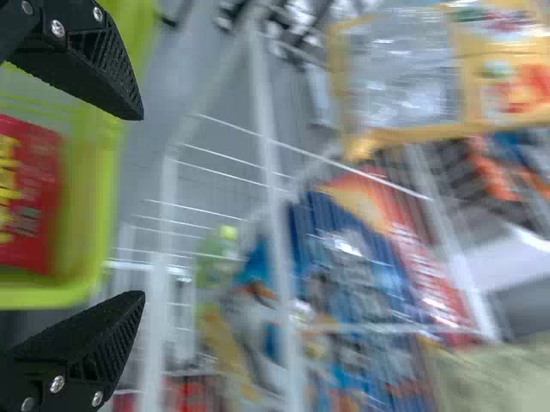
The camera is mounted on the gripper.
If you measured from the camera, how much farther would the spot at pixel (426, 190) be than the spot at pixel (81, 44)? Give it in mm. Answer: 336 millimetres
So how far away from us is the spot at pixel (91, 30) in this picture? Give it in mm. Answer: 108 millimetres
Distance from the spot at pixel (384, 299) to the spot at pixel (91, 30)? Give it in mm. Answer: 334 millimetres
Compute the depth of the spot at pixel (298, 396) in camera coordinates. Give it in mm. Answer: 198 millimetres
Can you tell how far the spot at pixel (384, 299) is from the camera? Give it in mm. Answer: 349 millimetres
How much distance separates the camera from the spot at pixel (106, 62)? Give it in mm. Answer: 116 millimetres
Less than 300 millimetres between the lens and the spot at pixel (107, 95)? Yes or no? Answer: yes
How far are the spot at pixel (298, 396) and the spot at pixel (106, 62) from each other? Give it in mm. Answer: 196 millimetres
